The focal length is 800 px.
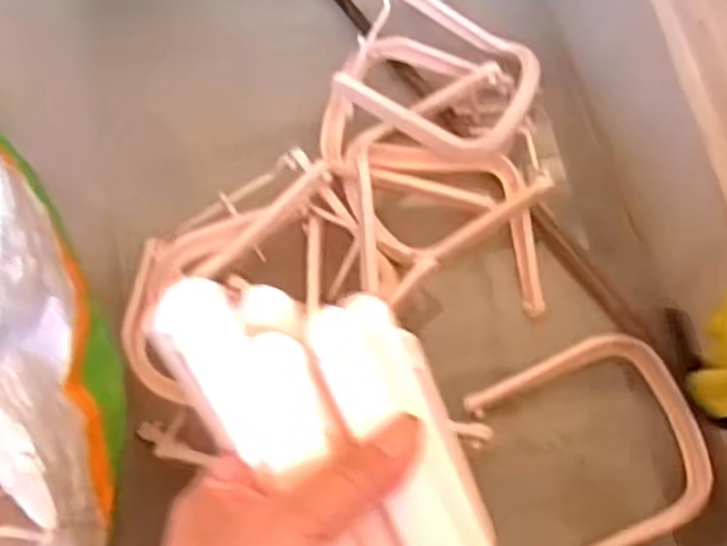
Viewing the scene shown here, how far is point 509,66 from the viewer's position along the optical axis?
0.84m

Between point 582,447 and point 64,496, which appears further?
point 582,447

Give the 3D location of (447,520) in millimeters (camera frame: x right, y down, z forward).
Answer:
(33, 94, 309)

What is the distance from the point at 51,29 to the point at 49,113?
81 millimetres

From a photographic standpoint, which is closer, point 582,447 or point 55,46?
point 582,447

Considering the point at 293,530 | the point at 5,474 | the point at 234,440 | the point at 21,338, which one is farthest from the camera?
the point at 21,338

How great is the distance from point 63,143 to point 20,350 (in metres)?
0.39

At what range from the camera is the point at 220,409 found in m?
0.31

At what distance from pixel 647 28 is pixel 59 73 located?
22.07 inches

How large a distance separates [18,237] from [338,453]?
0.26m

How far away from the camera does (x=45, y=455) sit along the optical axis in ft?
1.49

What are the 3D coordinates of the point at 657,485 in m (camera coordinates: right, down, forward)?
(0.264, 0.191, 0.697)

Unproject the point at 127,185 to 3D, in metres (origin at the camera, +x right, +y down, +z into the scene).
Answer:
(-0.248, -0.095, 0.895)

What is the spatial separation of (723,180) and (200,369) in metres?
0.41

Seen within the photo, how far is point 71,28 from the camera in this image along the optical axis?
837 millimetres

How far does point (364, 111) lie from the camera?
833 mm

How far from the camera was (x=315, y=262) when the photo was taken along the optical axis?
0.77 meters

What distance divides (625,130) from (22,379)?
541 millimetres

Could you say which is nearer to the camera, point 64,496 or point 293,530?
point 293,530

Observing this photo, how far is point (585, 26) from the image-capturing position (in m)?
0.78

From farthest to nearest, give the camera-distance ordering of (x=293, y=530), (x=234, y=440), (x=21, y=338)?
(x=21, y=338)
(x=234, y=440)
(x=293, y=530)

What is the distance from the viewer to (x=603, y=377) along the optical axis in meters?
0.72

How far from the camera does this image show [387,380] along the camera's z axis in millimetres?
322
